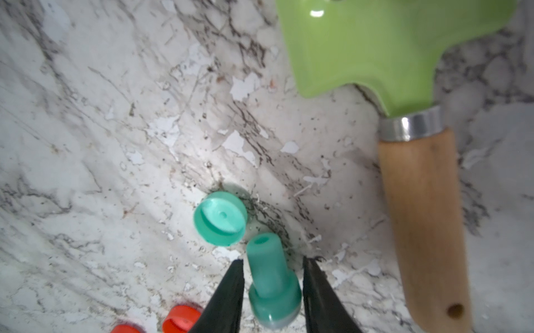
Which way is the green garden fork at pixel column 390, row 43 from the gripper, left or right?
right
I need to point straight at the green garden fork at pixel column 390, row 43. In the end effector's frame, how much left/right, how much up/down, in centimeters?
right 4.1 cm and up 9.4 cm
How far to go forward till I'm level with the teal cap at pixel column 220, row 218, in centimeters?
1.4 cm
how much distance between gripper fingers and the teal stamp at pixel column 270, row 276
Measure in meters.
0.011 m
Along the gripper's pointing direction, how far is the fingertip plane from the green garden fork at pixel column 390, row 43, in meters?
0.012 m
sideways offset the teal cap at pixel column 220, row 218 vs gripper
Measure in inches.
left 1.0 in
